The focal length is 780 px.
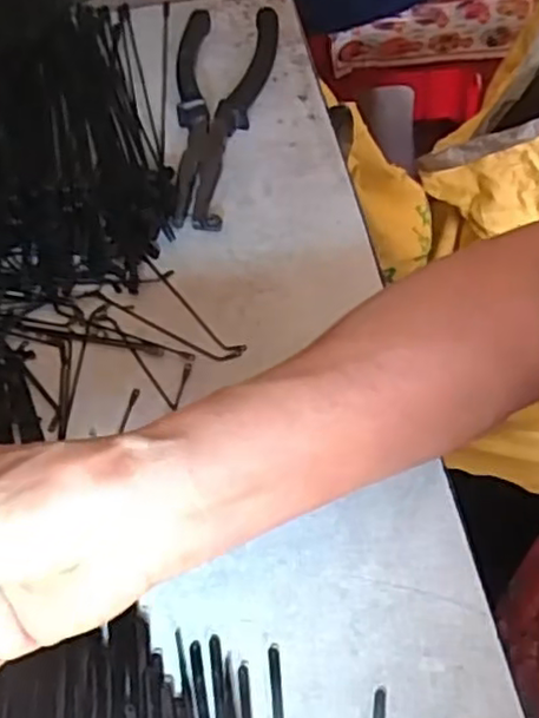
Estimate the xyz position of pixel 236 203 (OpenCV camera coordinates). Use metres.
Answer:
(-0.019, -0.089, 0.435)

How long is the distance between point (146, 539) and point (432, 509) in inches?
5.29

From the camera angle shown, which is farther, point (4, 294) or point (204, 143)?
point (204, 143)

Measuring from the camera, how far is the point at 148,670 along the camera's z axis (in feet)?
0.984

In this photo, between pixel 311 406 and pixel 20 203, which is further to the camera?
pixel 20 203

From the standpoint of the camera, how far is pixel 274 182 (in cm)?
44.5

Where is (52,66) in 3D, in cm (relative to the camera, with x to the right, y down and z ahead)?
(-14.3, -19.2, 49.3)

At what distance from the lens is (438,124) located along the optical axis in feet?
5.438

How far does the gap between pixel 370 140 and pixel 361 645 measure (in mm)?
364

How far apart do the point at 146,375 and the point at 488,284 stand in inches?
6.45

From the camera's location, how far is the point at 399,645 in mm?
306

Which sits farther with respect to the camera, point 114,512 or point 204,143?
point 204,143

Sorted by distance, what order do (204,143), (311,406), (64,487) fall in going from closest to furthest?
(64,487)
(311,406)
(204,143)

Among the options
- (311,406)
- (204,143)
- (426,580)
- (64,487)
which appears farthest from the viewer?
(204,143)

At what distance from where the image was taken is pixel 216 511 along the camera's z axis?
263mm

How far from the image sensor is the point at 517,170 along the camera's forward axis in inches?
27.33

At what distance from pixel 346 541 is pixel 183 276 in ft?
0.534

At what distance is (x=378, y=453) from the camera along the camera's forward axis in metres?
0.296

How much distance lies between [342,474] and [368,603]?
5.9 cm

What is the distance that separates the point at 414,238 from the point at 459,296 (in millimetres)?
396

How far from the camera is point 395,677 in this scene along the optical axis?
0.299 m

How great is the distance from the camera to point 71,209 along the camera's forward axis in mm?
412

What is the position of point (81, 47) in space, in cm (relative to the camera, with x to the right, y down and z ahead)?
(-13.0, -21.6, 51.9)
